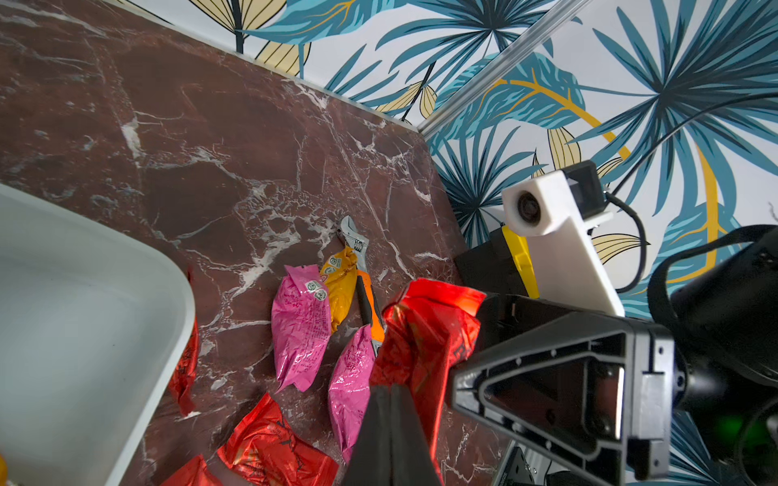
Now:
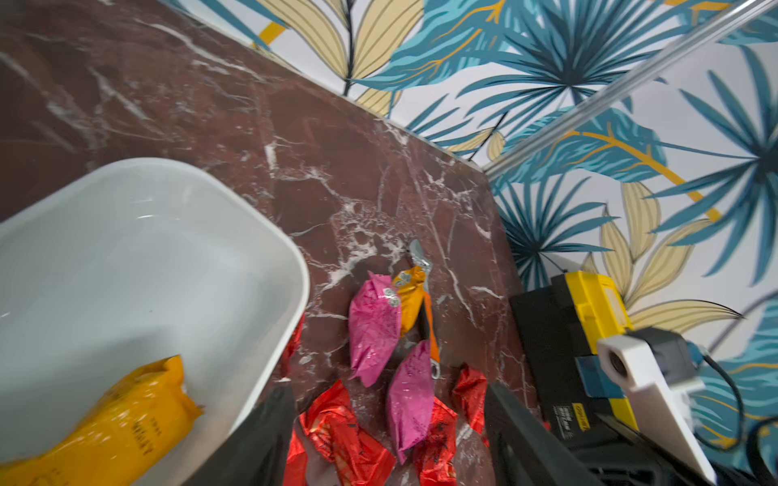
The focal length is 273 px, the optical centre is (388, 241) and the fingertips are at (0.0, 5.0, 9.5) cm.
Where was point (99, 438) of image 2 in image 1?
out of view
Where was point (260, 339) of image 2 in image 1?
[141, 380]
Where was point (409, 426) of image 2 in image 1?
[354, 421]
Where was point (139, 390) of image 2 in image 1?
out of view
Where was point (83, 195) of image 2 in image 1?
out of view
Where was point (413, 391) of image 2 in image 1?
[355, 383]
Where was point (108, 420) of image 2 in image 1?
out of view
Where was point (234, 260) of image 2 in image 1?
[95, 283]
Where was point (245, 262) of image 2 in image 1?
[109, 283]
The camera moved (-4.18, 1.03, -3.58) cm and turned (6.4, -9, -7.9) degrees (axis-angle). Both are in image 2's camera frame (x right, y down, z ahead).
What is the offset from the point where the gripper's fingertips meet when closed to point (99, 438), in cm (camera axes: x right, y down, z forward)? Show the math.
Same point in image 1: out of view, so can't triangulate
Depth ≈ 15.2 cm
Right of the camera ≈ -16.2 cm
Down from the camera ≈ 10.3 cm
Offset = (right, down, depth) − fingertips = (-16.2, 10.3, 15.2) − (0.0, 5.0, 9.5) = (-16.2, 5.3, 5.7) cm
Between the fingers? no
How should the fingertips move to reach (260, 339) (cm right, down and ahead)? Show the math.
Same point in image 1: (141, 380)
Lens distortion: small
With the camera's turn undone = (141, 380) rotated by (-6.4, 9, 7.9) degrees = (183, 369)
Shift in x = 183 − 260 = -77 px
Pixels from centre = 183 − 388 = -205 px
Depth = (focal length × move right − pixels from centre × move ahead) ÷ shift = (273 × (-4.18) − (-205) × (-3.58)) ÷ (-77) = (-1141.14 − 733.9) ÷ (-77) = -1875.04 ÷ (-77) = 24.4 cm
Right of the camera ≈ -11.4 cm
Down from the camera ≈ 8.1 cm
Offset = (right, down, depth) − fingertips = (-11.4, 8.1, 24.4) − (0.0, 5.0, 9.5) = (-11.4, 3.1, 14.9) cm
Between the fingers? no
